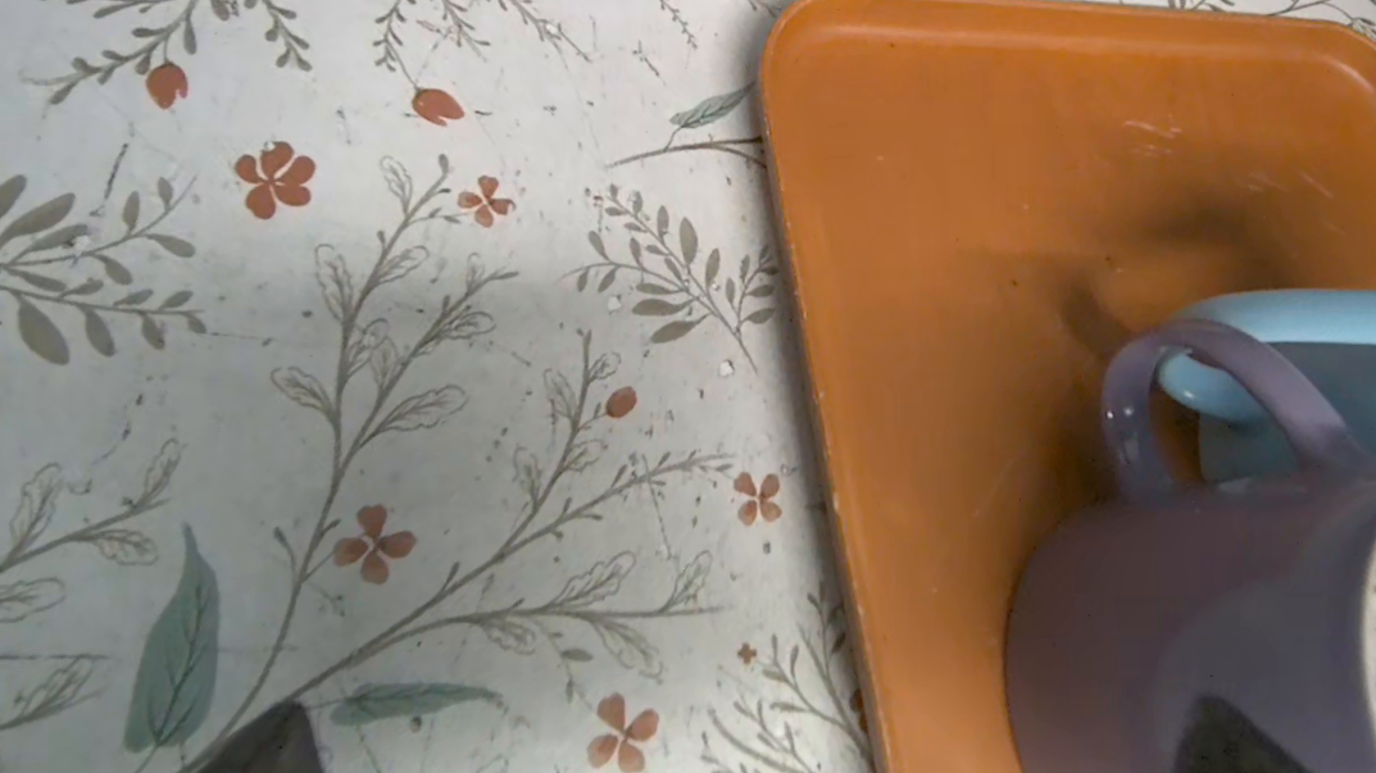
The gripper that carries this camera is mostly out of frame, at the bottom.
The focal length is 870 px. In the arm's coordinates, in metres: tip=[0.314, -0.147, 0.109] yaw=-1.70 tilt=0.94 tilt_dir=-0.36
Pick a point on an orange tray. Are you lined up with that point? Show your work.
Orange tray: pixel (1048, 169)
Where the gripper would land, going straight down: (598, 730)
Offset right in the picture ≈ 0.127 m
Offset up in the picture ≈ 0.141 m
Picture right, in the arm's axes = (cos(yaw), sin(yaw)) = (cos(-1.70), sin(-1.70)) = (-0.129, -0.992)
Picture up, in the arm's axes = (-sin(yaw), cos(yaw)) = (0.992, -0.129)
Move = offset right * picture right + offset up * picture up = 0.127 * (-0.129, -0.992) + 0.141 * (0.992, -0.129) = (0.123, -0.144) m
New position = tip + move = (0.314, -0.147) + (0.123, -0.144) = (0.437, -0.291) m
Length of the move = sqrt(0.123^2 + (-0.144)^2) = 0.189 m
Lined up (within 0.02 m)? 0.189 >= 0.02, so no
